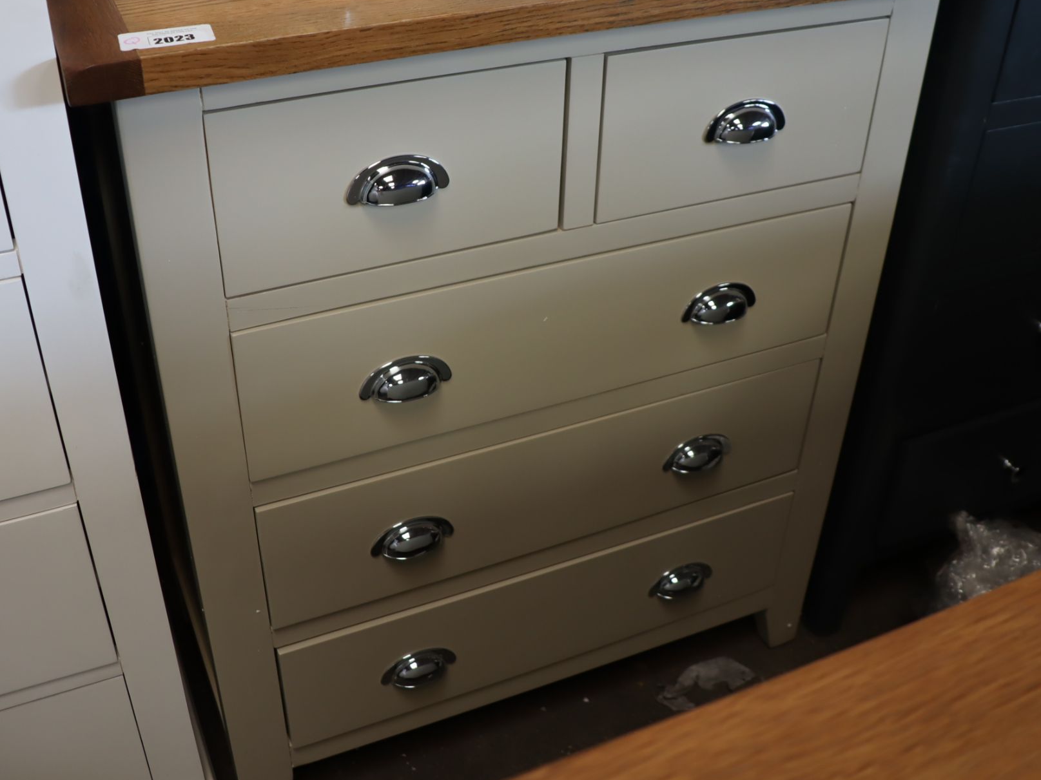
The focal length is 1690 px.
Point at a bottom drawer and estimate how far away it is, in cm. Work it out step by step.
Position in the image: (525, 620)
Edge pixels: (287, 702), (784, 527)
Size in the image = sqrt((784 - 287)^2 + (702 - 527)^2) = 527 px
Physical size ≈ 59.4 cm
Distance = focal length * physical size / size in the image = 1690 * 59.4 / 527 = 190.5 cm
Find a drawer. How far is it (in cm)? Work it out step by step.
Position in the image: (530, 340)
Edge pixels: (242, 409), (836, 261)
Size in the image = sqrt((836 - 242)^2 + (409 - 261)^2) = 612 px
Physical size ≈ 60.5 cm
Distance = focal length * physical size / size in the image = 1690 * 60.5 / 612 = 167.1 cm
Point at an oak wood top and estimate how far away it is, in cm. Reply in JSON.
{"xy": [437, 8], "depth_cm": 145.0}
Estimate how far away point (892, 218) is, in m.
1.810
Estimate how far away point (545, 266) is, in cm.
163.3
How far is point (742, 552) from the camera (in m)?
2.014
